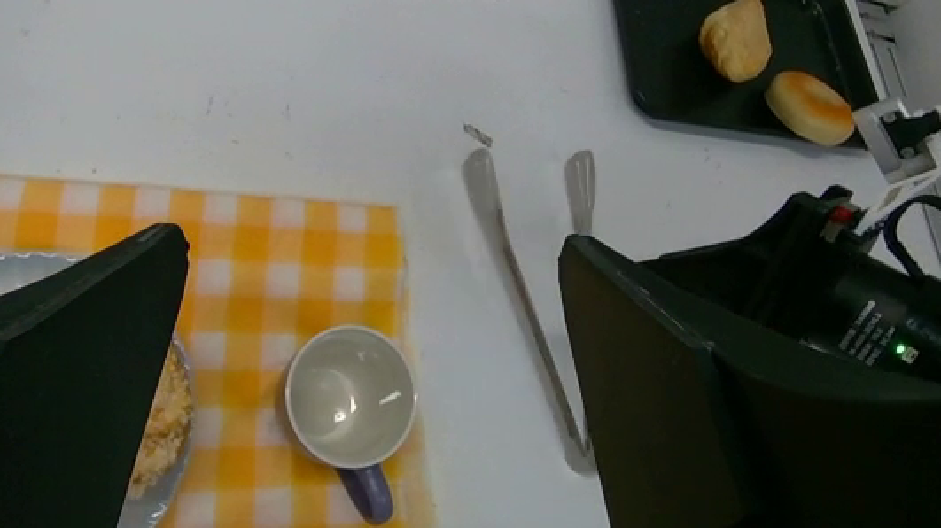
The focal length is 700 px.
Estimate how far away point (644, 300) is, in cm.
10.3
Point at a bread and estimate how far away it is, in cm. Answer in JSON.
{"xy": [734, 34], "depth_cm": 72.5}
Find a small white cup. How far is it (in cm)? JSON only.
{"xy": [348, 390], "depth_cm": 46.7}
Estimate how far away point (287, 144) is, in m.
0.57
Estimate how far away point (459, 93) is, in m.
0.65
